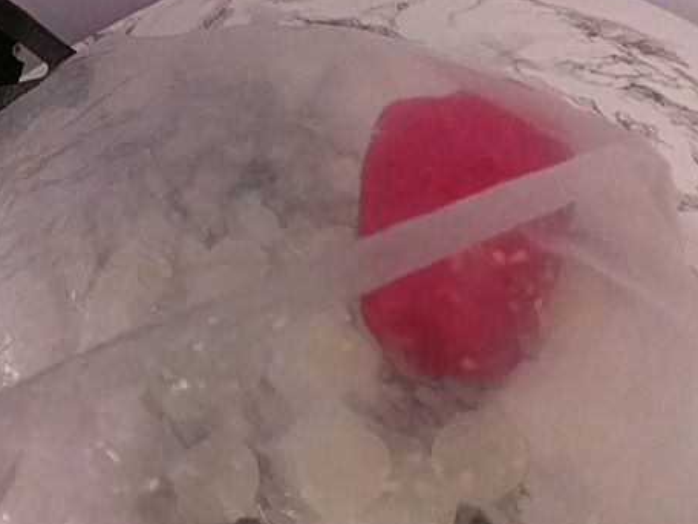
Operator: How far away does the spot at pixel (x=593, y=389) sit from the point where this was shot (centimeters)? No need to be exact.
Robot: 15 centimeters.
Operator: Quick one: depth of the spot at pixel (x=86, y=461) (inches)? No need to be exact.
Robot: 7 inches.
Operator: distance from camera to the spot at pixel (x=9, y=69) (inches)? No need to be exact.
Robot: 7 inches.
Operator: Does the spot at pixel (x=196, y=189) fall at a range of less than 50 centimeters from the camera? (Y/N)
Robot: Y.
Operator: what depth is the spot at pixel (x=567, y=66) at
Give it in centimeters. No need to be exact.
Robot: 27 centimeters.
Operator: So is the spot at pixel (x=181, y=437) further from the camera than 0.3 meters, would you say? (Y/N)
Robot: N.
